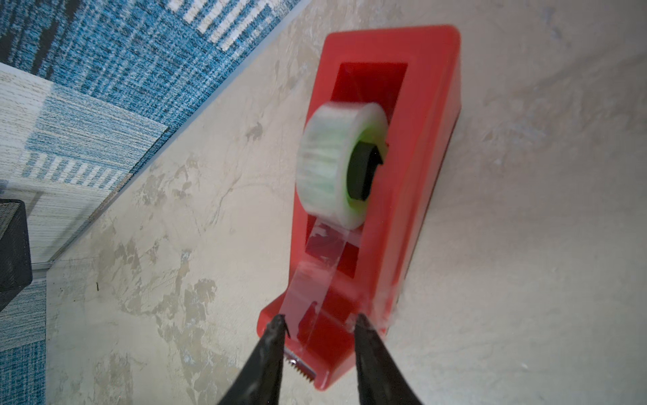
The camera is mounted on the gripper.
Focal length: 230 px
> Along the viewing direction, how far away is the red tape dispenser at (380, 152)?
The red tape dispenser at (380, 152) sits about 3.6 inches away.
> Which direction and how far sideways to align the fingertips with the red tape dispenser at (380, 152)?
It's 0.9 inches to the right.
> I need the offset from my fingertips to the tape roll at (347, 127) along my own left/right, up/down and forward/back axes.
Go 0.4 inches to the right, 2.9 inches up and 1.0 inches forward.
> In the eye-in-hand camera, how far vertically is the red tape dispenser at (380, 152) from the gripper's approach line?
Offset is 2.5 inches up.
